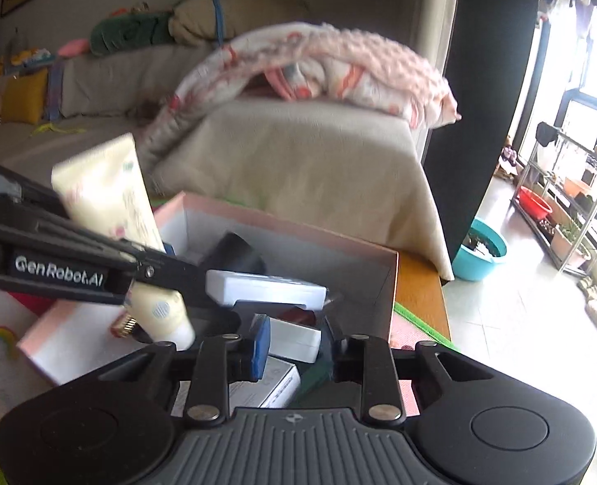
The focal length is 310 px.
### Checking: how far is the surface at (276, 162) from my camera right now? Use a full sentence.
The image puts the surface at (276, 162) at a depth of 337 millimetres.

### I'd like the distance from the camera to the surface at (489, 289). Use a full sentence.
The scene depth at the surface at (489, 289) is 1176 millimetres.

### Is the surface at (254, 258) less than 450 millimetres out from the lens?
yes

